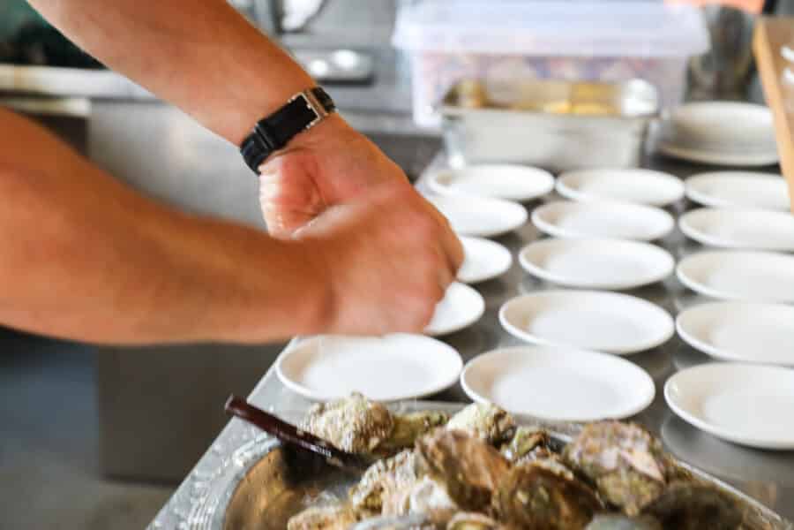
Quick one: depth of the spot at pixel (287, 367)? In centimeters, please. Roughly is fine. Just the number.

131

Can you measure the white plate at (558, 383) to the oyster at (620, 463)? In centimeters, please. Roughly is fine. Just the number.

29

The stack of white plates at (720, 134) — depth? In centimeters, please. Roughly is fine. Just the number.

200

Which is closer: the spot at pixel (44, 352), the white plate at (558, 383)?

white plate at (558, 383)

